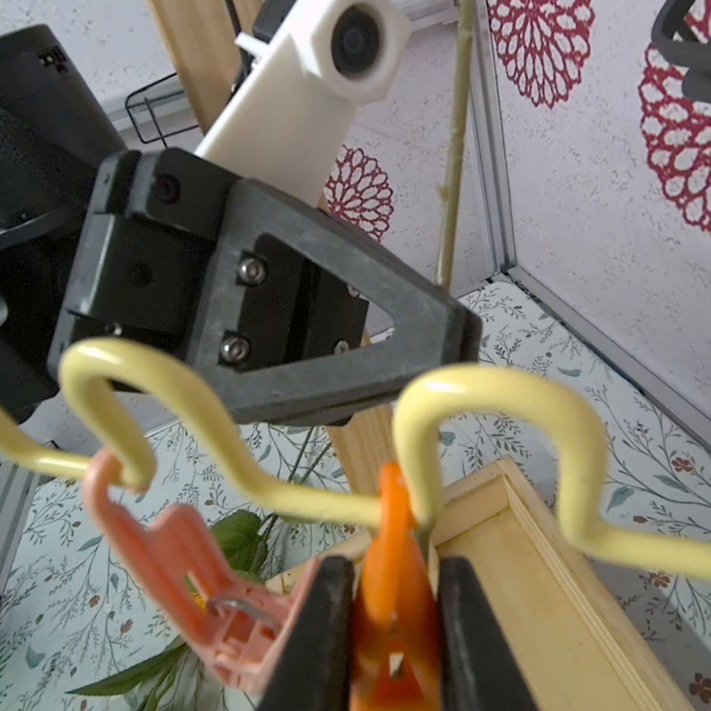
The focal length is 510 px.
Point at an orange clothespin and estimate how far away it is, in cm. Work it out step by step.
Pixel: (397, 625)
Edge pixels: (354, 606), (436, 604)
Span in the image = √((436 − 354)² + (606 − 604)²) = 82 px
Actual span ≈ 1.3 cm
Depth = focal length × actual span / span in the image = 510 × 1.3 / 82 = 8.1 cm
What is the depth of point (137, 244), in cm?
13.9
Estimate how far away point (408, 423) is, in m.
0.068
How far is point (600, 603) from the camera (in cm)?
35.8
